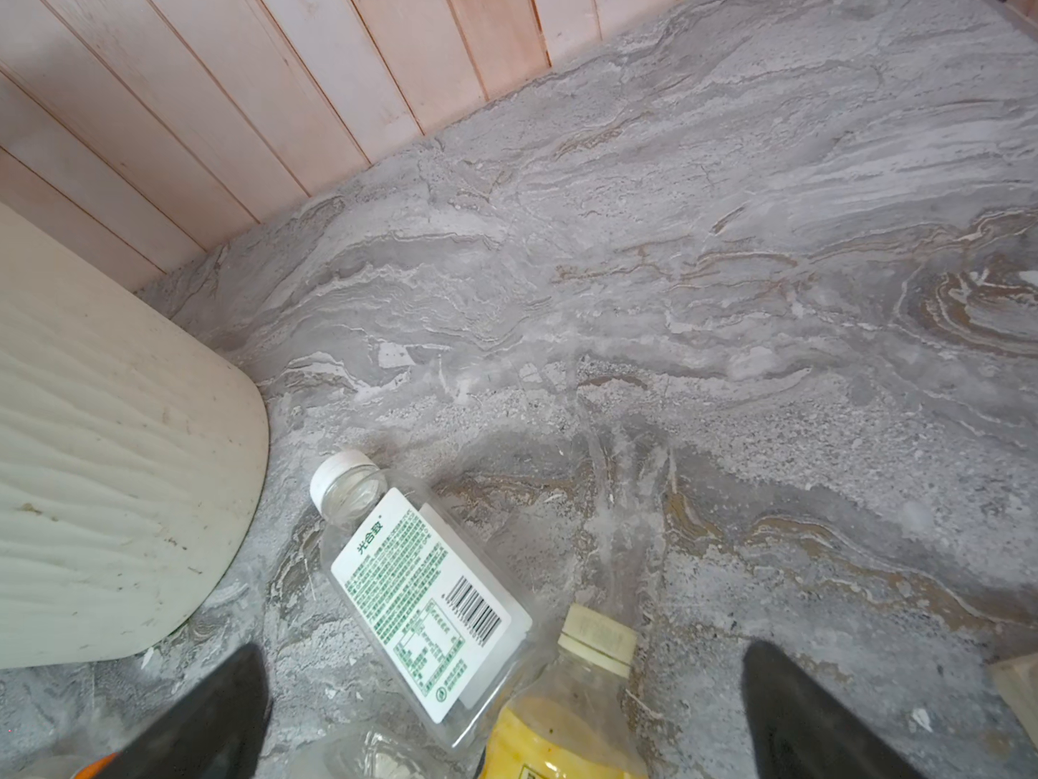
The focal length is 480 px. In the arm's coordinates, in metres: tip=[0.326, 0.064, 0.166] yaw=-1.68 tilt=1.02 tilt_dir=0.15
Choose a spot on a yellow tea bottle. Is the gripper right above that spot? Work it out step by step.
Yellow tea bottle: pixel (561, 777)
Spot straight below the gripper: (611, 670)
Offset right in the picture ~ -0.017 m
Offset up in the picture ~ -0.030 m
Picture right, in the arm's axes = (cos(yaw), sin(yaw)) = (cos(-1.68), sin(-1.68)) = (-0.109, -0.994)
Picture up, in the arm's axes = (-sin(yaw), cos(yaw)) = (0.994, -0.109)
Move = offset right * picture right + offset up * picture up = -0.017 * (-0.109, -0.994) + (-0.030) * (0.994, -0.109) = (-0.028, 0.020) m
Target = tip + move = (0.326, 0.064) + (-0.028, 0.020) = (0.298, 0.084) m
Distance to move = sqrt((-0.028)**2 + 0.020**2) = 0.034 m
Lined up (within 0.02 m)? 0.034 >= 0.02, so no
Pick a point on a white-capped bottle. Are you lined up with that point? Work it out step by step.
White-capped bottle: pixel (443, 610)
Spot straight below the gripper: (611, 670)
Offset right in the picture ~ -0.074 m
Offset up in the picture ~ 0.024 m
Picture right, in the arm's axes = (cos(yaw), sin(yaw)) = (cos(-1.68), sin(-1.68)) = (-0.109, -0.994)
Picture up, in the arm's axes = (-sin(yaw), cos(yaw)) = (0.994, -0.109)
Move = offset right * picture right + offset up * picture up = -0.074 * (-0.109, -0.994) + 0.024 * (0.994, -0.109) = (0.032, 0.071) m
Target = tip + move = (0.326, 0.064) + (0.032, 0.071) = (0.358, 0.135) m
Distance to move = sqrt(0.032**2 + 0.071**2) = 0.078 m
Lined up (within 0.02 m)? 0.078 >= 0.02, so no
